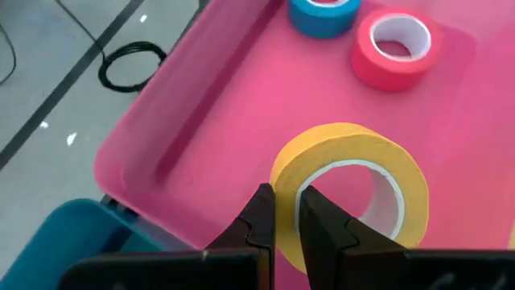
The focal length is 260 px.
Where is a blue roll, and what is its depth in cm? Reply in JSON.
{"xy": [323, 12], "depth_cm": 19.6}
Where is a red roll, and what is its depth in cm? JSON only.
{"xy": [394, 48], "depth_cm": 20.0}
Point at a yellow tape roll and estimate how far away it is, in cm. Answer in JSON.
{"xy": [346, 189], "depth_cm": 17.2}
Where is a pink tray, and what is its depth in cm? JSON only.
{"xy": [201, 121], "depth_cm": 19.6}
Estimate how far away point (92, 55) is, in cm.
127.8
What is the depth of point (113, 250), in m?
0.163
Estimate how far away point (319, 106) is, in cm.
19.3
